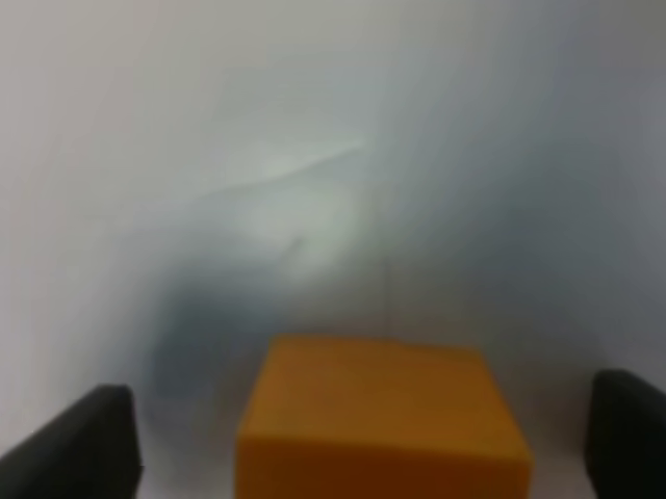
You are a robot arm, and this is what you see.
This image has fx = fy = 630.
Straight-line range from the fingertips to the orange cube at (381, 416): 29 mm.
